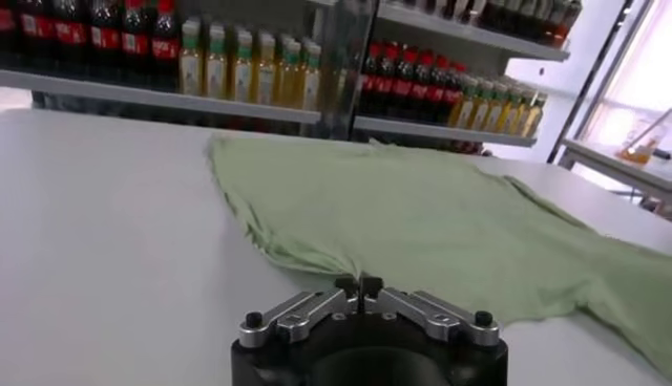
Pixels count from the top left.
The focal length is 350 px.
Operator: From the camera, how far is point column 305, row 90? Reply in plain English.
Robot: Somewhere near 44.0 inches.
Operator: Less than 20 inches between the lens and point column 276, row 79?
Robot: No.
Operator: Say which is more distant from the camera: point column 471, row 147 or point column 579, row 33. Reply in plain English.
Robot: It's point column 579, row 33.
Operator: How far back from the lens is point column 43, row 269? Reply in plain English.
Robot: It's roughly 10.8 inches from the lens.
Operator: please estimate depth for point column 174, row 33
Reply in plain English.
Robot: 37.3 inches.
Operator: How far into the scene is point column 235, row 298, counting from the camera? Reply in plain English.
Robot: Its depth is about 11.4 inches.
